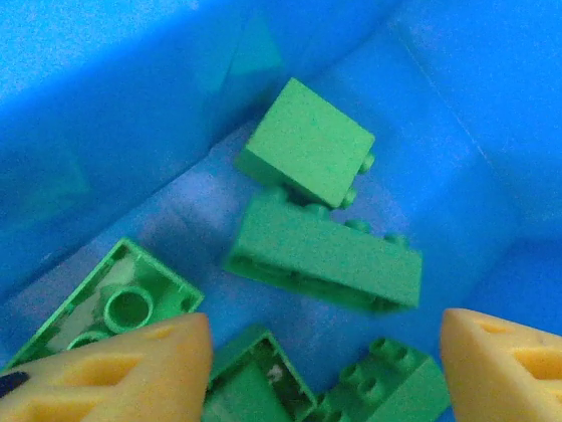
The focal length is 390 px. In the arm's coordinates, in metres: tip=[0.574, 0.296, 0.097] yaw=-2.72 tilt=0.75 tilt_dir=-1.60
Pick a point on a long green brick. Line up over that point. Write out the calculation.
Long green brick: at (321, 257)
Where the gripper would land: (262, 307)
Error right in the picture ≈ 0.009 m
Error up in the picture ≈ 0.018 m
Picture right, in the arm's axes = (cos(yaw), sin(yaw)) = (cos(-2.72), sin(-2.72)) = (-0.912, -0.409)
Picture up, in the arm's axes = (-sin(yaw), cos(yaw)) = (0.409, -0.912)
Move = error right × picture right + error up × picture up = 0.009 × (-0.912, -0.409) + 0.018 × (0.409, -0.912) = (-0.001, -0.020) m
Goal = tip + move = (0.574, 0.296) + (-0.001, -0.020) = (0.573, 0.276) m
Length of the move = √((-0.001)² + (-0.020)²) = 0.02002 m
Lined up to begin with (within 0.02 m)? 0.02002 ≥ 0.02, so no
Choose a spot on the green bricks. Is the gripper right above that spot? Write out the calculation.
Green bricks: at (331, 394)
Where the gripper would land: (262, 307)
Error right in the picture ≈ 0.025 m
Error up in the picture ≈ -0.032 m
Picture right, in the arm's axes = (cos(yaw), sin(yaw)) = (cos(-2.72), sin(-2.72)) = (-0.912, -0.409)
Picture up, in the arm's axes = (-sin(yaw), cos(yaw)) = (0.409, -0.912)
Move = error right × picture right + error up × picture up = 0.025 × (-0.912, -0.409) + (-0.032) × (0.409, -0.912) = (-0.036, 0.019) m
Goal = tip + move = (0.574, 0.296) + (-0.036, 0.019) = (0.538, 0.315) m
Length of the move = √((-0.036)² + 0.019²) = 0.041 m
Lined up (within 0.02 m)? 0.041 ≥ 0.02, so no
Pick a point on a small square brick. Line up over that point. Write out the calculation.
Small square brick: at (306, 142)
Where the gripper would land: (262, 307)
Error right in the picture ≈ 0.006 m
Error up in the picture ≈ 0.058 m
Picture right, in the arm's axes = (cos(yaw), sin(yaw)) = (cos(-2.72), sin(-2.72)) = (-0.912, -0.409)
Picture up, in the arm's axes = (-sin(yaw), cos(yaw)) = (0.409, -0.912)
Move = error right × picture right + error up × picture up = 0.006 × (-0.912, -0.409) + 0.058 × (0.409, -0.912) = (0.018, -0.055) m
Goal = tip + move = (0.574, 0.296) + (0.018, -0.055) = (0.592, 0.241) m
Length of the move = √(0.018² + (-0.055)²) = 0.058 m
Lined up to begin with (within 0.02 m)? 0.058 ≥ 0.02, so no
